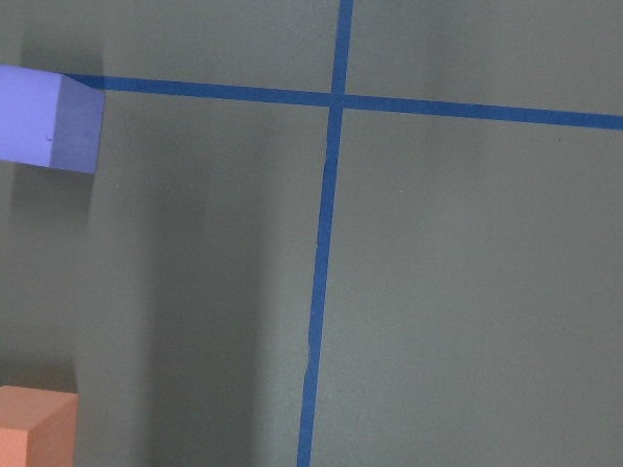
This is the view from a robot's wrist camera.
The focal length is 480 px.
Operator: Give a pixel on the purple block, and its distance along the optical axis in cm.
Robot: (32, 115), 30.5 cm
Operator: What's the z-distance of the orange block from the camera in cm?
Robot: 31.3 cm
